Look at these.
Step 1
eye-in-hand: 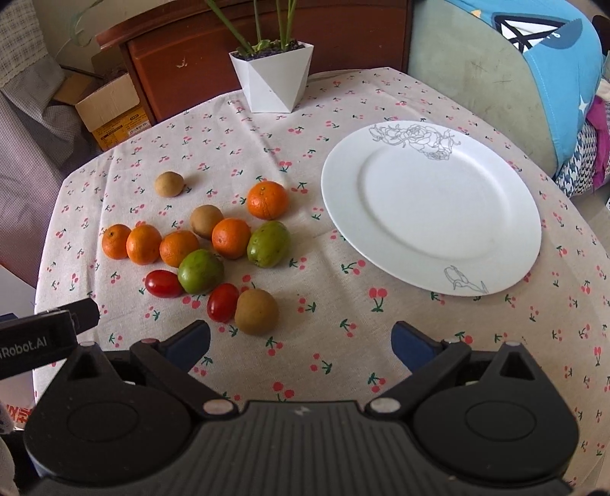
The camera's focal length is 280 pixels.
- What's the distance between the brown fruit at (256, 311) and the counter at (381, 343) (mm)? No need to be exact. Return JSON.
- {"estimate_mm": 79}
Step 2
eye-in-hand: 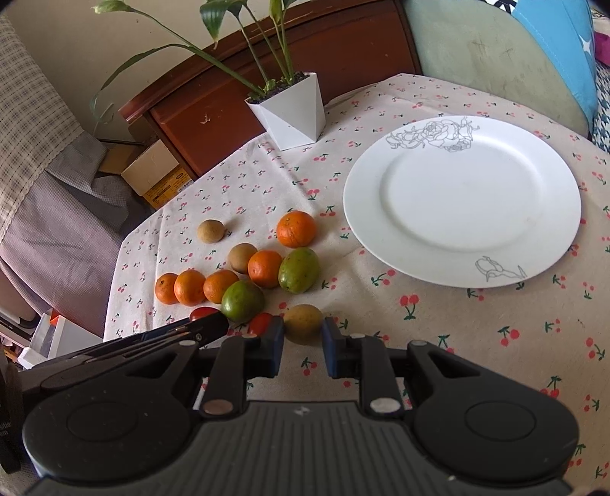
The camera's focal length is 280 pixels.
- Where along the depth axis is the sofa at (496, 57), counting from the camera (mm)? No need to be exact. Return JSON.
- {"estimate_mm": 241}
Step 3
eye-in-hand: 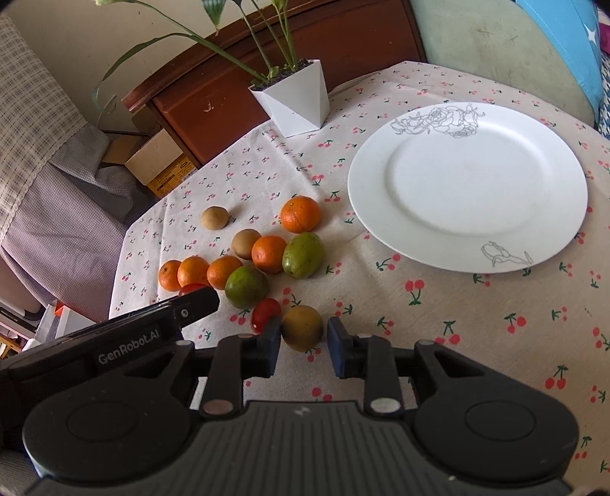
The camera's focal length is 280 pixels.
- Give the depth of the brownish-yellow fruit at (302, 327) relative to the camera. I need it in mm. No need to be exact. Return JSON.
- {"estimate_mm": 138}
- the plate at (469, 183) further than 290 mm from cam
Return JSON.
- {"estimate": false}
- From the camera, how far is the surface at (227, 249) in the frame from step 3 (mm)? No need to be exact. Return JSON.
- {"estimate_mm": 265}
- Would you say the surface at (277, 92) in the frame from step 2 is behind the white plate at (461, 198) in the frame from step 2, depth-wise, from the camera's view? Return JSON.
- {"estimate": true}
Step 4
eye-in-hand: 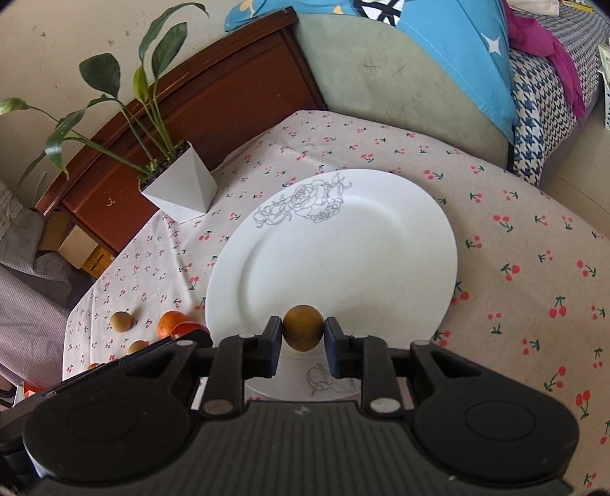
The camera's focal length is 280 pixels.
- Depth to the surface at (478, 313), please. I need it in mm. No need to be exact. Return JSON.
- {"estimate_mm": 150}
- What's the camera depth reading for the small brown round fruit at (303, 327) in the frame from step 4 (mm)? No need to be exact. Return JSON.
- {"estimate_mm": 135}
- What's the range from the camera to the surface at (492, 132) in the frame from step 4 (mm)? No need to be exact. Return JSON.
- {"estimate_mm": 226}
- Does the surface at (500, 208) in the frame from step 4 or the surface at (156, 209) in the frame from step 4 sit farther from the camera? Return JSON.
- {"estimate": "surface at (156, 209) in the frame from step 4"}
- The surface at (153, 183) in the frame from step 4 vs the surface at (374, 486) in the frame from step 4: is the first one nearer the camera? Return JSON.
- {"estimate": false}
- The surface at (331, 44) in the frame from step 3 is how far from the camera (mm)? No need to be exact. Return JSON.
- {"estimate_mm": 340}
